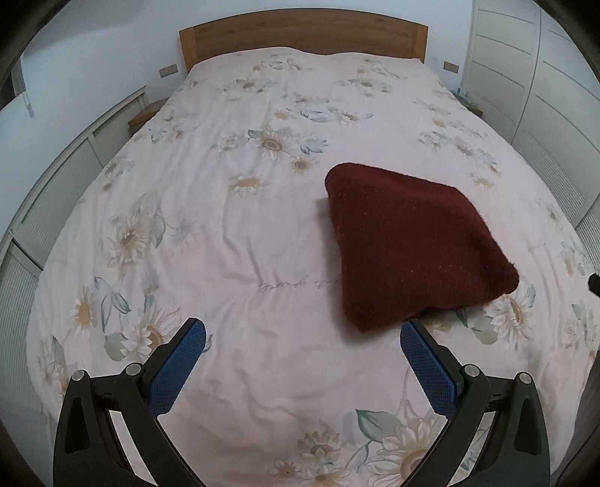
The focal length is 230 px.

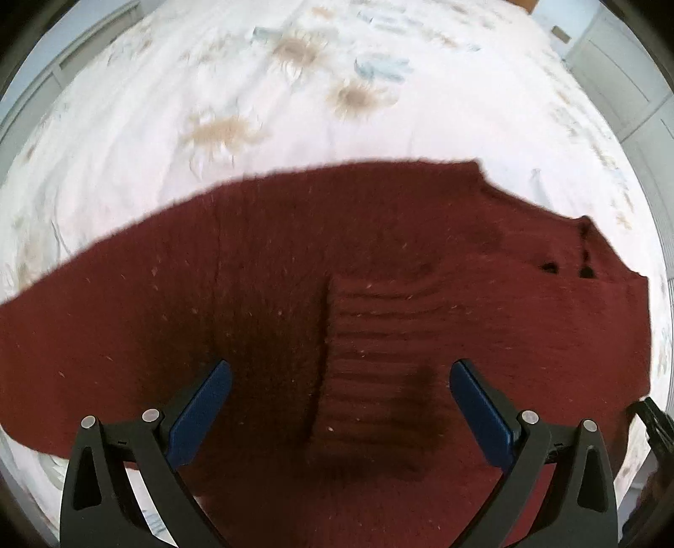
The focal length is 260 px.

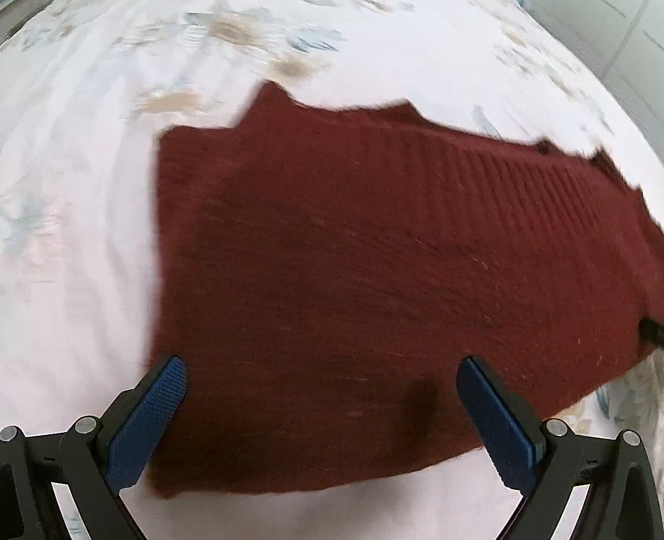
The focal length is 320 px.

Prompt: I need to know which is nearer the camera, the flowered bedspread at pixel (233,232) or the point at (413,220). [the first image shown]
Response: The point at (413,220).

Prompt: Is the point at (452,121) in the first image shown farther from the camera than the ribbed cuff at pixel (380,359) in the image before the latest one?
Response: Yes.

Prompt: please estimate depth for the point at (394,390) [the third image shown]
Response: 14.0cm.

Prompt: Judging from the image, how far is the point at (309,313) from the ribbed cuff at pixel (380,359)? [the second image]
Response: 4.5cm.

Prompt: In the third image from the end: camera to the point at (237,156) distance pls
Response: 46.5cm.

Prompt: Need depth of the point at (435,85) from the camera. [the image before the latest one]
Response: 25.2cm.

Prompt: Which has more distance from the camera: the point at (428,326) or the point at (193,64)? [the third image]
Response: The point at (193,64).

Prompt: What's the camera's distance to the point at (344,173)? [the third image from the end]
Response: 28.9cm.

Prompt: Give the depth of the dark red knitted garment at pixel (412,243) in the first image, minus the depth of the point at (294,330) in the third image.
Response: 8.9cm.

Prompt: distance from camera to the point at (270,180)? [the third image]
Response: 17.0cm.

